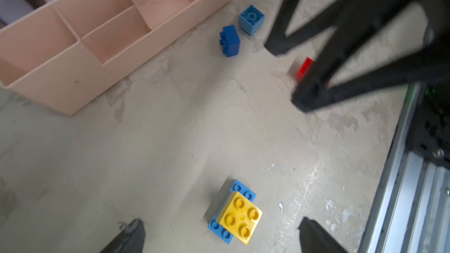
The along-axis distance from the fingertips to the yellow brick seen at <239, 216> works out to 6 cm.
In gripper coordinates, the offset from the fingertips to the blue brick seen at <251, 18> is 4 cm to the right, 9 cm up and 29 cm forward.
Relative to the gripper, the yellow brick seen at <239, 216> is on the right.
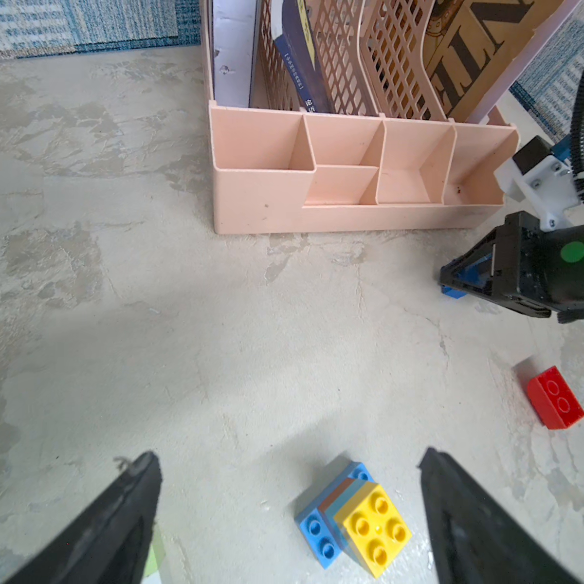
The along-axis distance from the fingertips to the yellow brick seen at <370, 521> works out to 5 cm.
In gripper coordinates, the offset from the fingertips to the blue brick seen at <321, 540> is 2 cm to the right, 17 cm down and 7 cm forward.
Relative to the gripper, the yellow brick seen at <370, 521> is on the right.
